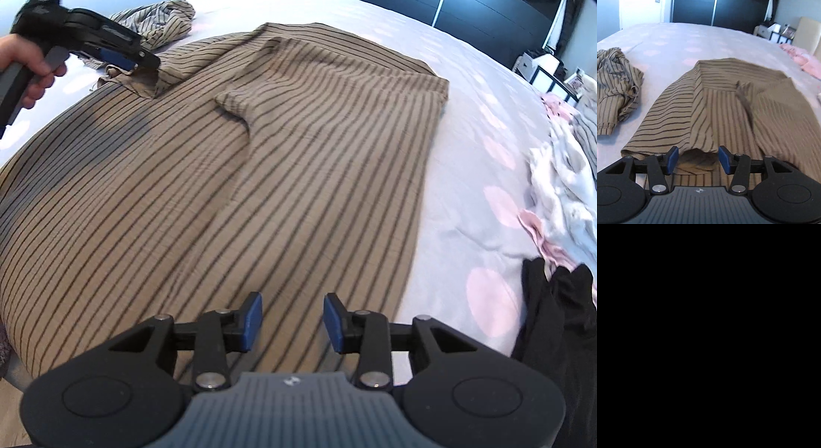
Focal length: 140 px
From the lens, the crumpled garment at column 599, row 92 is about 23.6 cm away.
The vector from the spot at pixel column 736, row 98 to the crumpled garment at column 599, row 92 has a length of 32.6 cm.
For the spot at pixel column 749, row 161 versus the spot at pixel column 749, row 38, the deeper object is the spot at pixel column 749, row 38.
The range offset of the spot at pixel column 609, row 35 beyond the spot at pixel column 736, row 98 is 115.6 cm.
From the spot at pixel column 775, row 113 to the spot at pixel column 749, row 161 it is 24.7 cm.
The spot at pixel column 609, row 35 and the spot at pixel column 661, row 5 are 96.5 cm apart.
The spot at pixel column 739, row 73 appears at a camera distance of 38.0 cm.
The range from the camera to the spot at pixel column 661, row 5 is 158.6 cm.
